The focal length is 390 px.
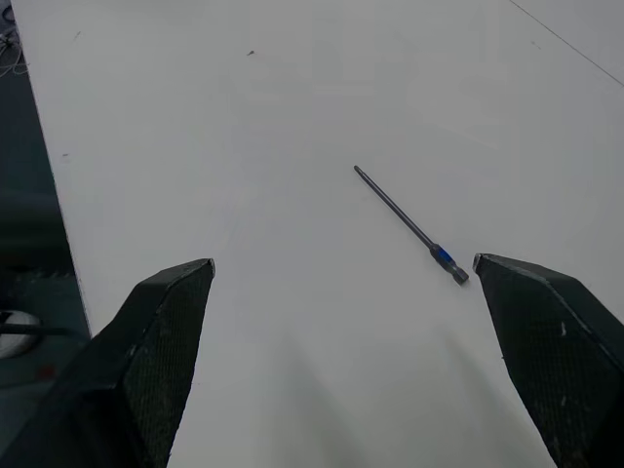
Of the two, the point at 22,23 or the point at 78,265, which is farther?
the point at 22,23

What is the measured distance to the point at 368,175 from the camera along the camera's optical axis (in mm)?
233

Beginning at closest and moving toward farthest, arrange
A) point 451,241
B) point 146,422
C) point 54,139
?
point 146,422, point 451,241, point 54,139

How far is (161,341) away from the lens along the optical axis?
68mm

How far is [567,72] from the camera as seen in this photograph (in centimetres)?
27.5

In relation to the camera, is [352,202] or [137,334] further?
[352,202]

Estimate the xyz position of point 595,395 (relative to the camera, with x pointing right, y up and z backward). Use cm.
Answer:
(4.5, -2.6, -6.0)

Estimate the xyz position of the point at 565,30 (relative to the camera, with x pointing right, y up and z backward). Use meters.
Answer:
(0.201, 0.158, -0.297)

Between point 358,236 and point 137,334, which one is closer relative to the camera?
point 137,334

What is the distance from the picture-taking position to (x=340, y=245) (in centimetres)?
21.1

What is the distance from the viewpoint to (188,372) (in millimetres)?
82

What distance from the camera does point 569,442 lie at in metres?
0.066

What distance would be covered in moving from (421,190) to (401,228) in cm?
2.9

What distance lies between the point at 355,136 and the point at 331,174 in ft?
0.110

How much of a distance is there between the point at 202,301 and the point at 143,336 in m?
0.031

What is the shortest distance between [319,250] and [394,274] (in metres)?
0.042

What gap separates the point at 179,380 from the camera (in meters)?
0.077

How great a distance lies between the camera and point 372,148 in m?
0.243

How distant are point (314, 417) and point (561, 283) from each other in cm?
11.7

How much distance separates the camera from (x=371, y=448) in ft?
0.478

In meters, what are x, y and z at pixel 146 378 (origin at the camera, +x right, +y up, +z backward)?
(-0.026, -0.024, -0.062)

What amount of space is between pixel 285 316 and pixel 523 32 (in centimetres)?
29.0

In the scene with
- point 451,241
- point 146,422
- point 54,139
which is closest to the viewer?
point 146,422
